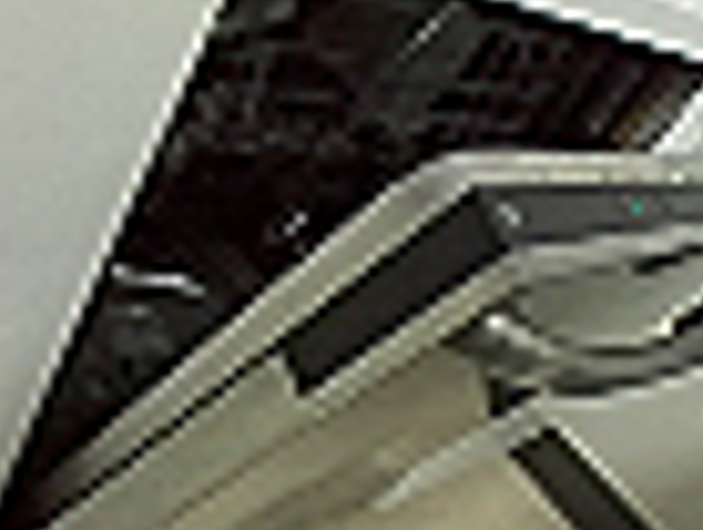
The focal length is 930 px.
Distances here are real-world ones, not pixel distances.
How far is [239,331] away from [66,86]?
14.6cm

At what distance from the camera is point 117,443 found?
2.000ft

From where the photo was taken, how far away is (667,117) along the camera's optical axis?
0.926 meters

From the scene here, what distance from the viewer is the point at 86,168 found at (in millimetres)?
504

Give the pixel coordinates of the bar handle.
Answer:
[596, 361]

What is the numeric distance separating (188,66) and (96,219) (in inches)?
4.10

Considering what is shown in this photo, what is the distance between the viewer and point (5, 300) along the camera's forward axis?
54.4 cm

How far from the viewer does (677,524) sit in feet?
4.890

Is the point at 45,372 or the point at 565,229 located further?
the point at 45,372

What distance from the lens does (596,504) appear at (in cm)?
157.5

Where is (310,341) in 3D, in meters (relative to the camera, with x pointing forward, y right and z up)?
(0.458, -0.019, -0.038)

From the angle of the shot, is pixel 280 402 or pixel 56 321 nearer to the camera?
pixel 280 402

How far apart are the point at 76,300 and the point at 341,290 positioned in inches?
7.79

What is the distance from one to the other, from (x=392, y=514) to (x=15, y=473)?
87.0 centimetres

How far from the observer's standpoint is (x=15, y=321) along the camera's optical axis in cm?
56.2

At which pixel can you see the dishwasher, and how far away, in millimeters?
(412, 270), 420 millimeters

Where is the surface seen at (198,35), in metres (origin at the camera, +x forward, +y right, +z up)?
(0.480, -0.073, 0.112)

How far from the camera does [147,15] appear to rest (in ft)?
1.498
